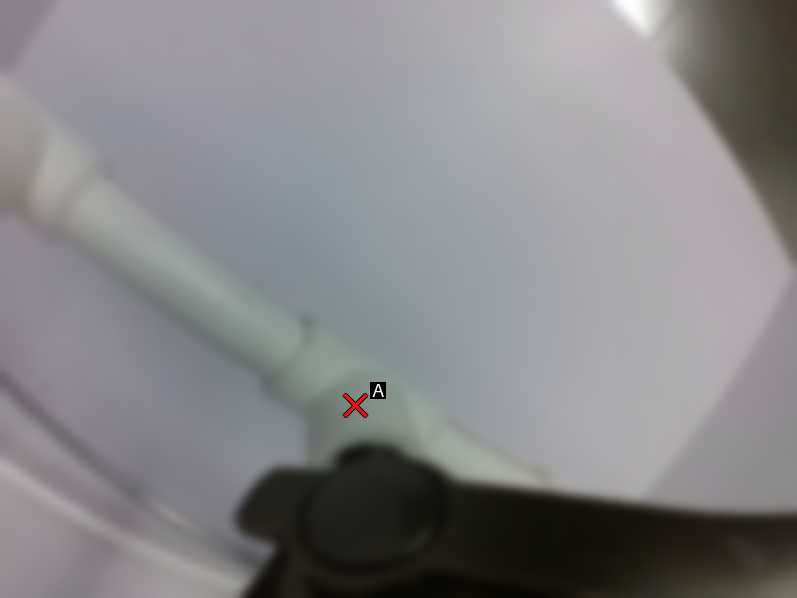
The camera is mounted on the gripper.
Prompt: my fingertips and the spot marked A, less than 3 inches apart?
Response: yes

